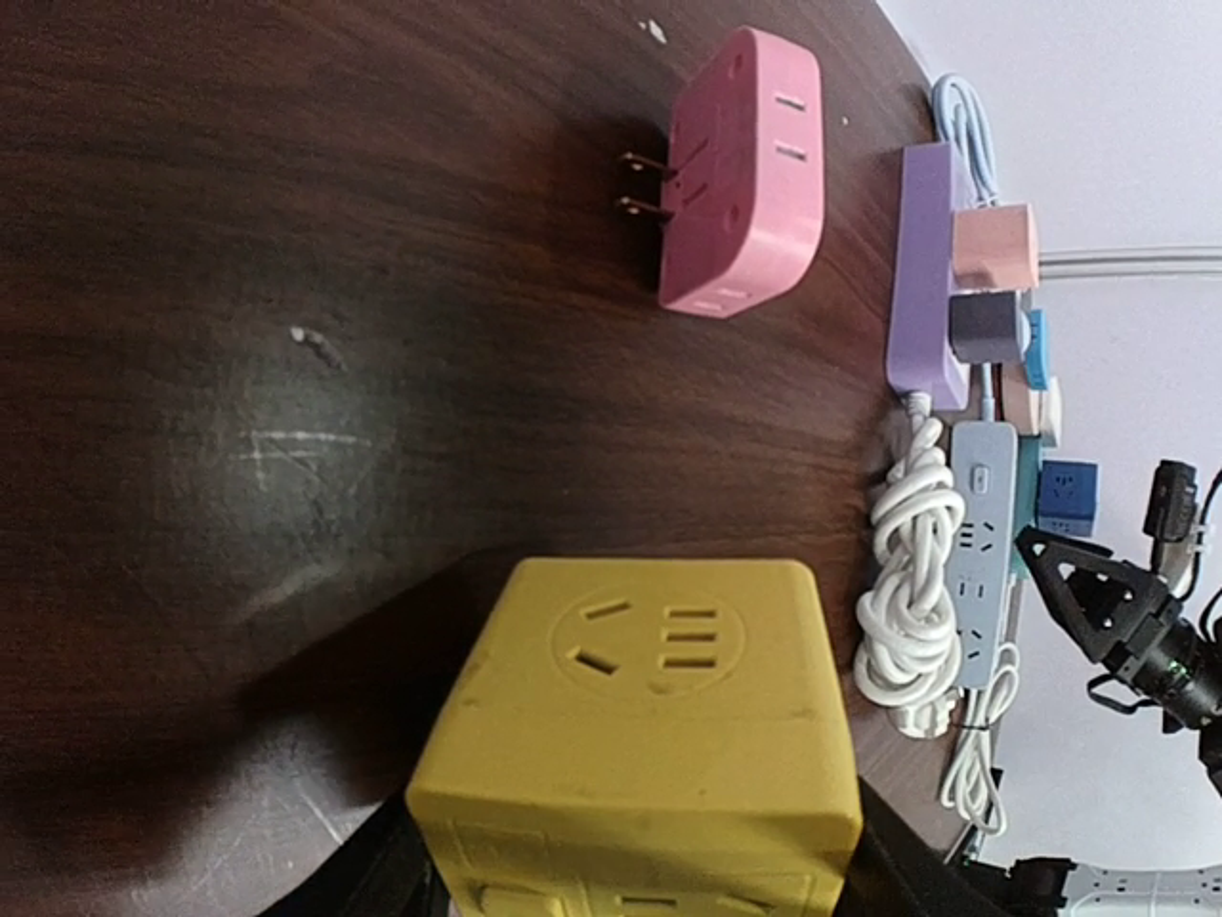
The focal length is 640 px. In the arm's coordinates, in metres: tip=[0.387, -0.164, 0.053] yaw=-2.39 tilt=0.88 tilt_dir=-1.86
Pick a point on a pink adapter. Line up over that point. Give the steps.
Pink adapter: pixel (741, 172)
Where the gripper would land: (634, 811)
Error right in the picture ~ 0.037 m
Error up in the picture ~ 0.116 m
Picture right, in the arm's axes = (cos(yaw), sin(yaw)) = (cos(-2.39), sin(-2.39)) = (-0.731, -0.683)
Picture up, in the arm's axes = (-sin(yaw), cos(yaw)) = (0.683, -0.731)
Move = error right * picture right + error up * picture up = 0.037 * (-0.731, -0.683) + 0.116 * (0.683, -0.731) = (0.052, -0.110) m
New position = tip + move = (0.387, -0.164) + (0.052, -0.110) = (0.439, -0.274) m
Distance to move = sqrt(0.052**2 + (-0.110)**2) = 0.122 m
Lined up before moving (within 0.02 m)? 0.122 >= 0.02, so no
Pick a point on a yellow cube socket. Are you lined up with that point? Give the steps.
Yellow cube socket: pixel (650, 707)
Where the gripper would land: (634, 811)
Error right in the picture ~ -0.006 m (measured parallel to the ground, though from here the point appears right of the landing spot)
Error up in the picture ~ 0.022 m
Picture right, in the arm's axes = (cos(yaw), sin(yaw)) = (cos(-2.39), sin(-2.39)) = (-0.731, -0.683)
Picture up, in the arm's axes = (-sin(yaw), cos(yaw)) = (0.683, -0.731)
Move = error right * picture right + error up * picture up = -0.006 * (-0.731, -0.683) + 0.022 * (0.683, -0.731) = (0.019, -0.012) m
New position = tip + move = (0.387, -0.164) + (0.019, -0.012) = (0.406, -0.176) m
Distance to move = sqrt(0.019**2 + (-0.012)**2) = 0.022 m
Lined up (within 0.02 m)? 0.022 >= 0.02, so no
